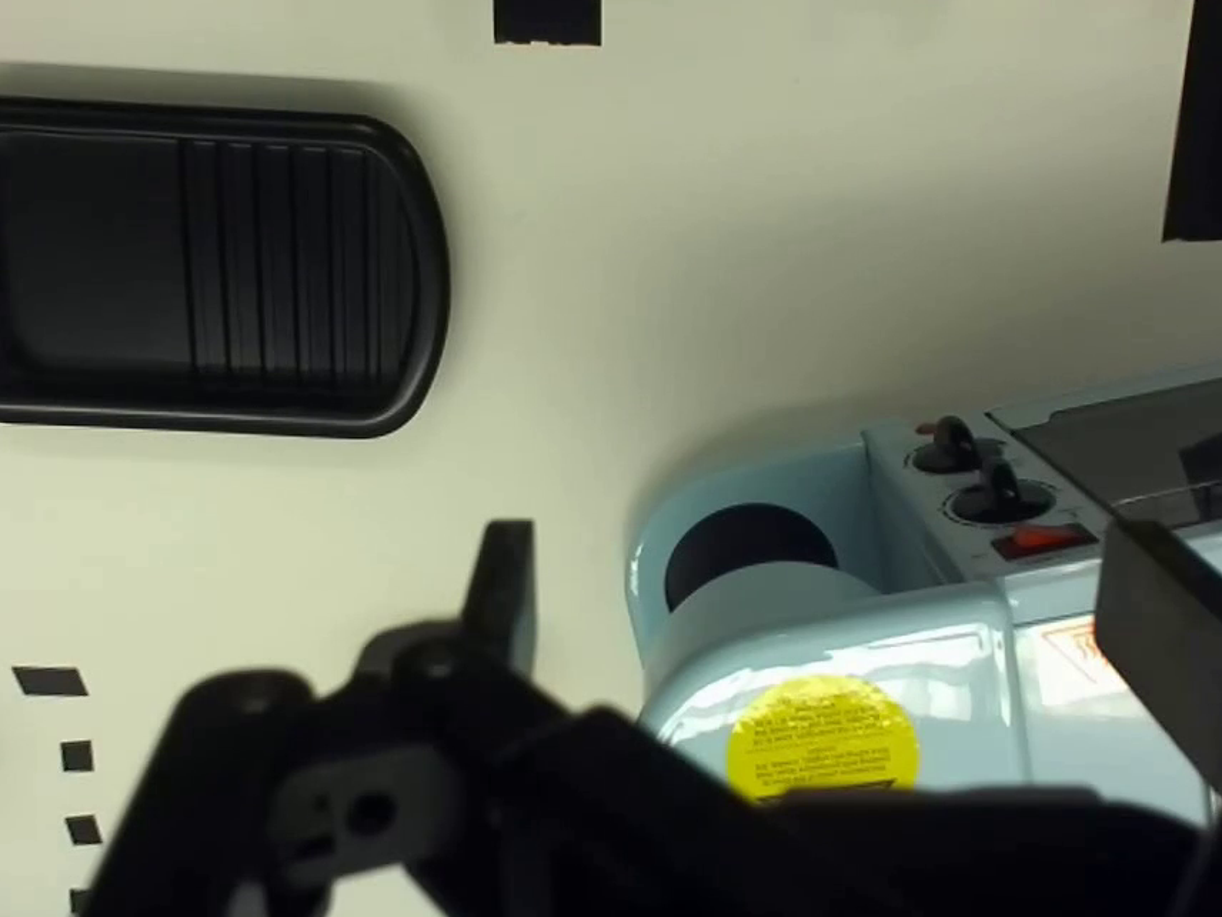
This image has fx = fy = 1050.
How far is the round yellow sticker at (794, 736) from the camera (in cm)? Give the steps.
Actual size ≈ 6.2 cm
Opposite edges: (727, 742), (912, 726)
Size in the image = sqrt((912 - 727)^2 + (742 - 726)^2) = 186 px
Depth = focal length * actual size / size in the image = 1050 * 6.2 / 186 = 35.0 cm
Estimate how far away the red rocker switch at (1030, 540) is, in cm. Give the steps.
Actual size ≈ 3.0 cm
Opposite edges: (996, 547), (1085, 529)
Size in the image = sqrt((1085 - 996)^2 + (547 - 529)^2) = 91 px
Depth = focal length * actual size / size in the image = 1050 * 3.0 / 91 = 34.6 cm
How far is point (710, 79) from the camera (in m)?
0.496
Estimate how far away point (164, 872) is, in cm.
8.5
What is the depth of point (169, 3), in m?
0.492
